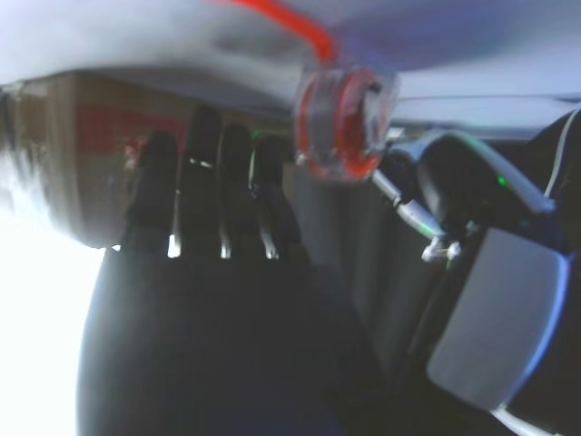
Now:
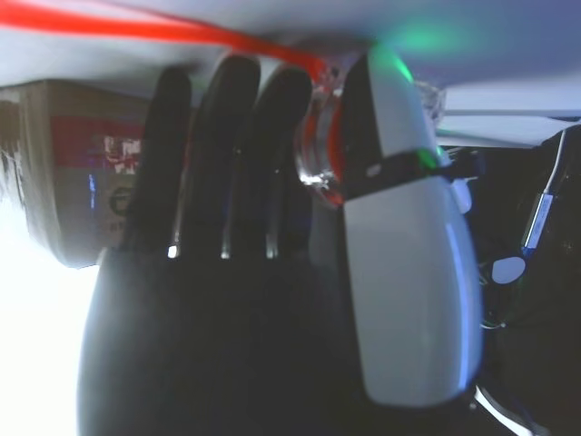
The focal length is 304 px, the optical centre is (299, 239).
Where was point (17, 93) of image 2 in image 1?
[45, 85]
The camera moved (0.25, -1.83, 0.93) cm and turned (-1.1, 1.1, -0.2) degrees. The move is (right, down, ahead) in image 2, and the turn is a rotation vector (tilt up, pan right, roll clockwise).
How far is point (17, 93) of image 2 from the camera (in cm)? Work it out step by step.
Match in image 1: (45, 85)
Lens distortion: too large to triangulate
Depth ≈ 19.0 cm
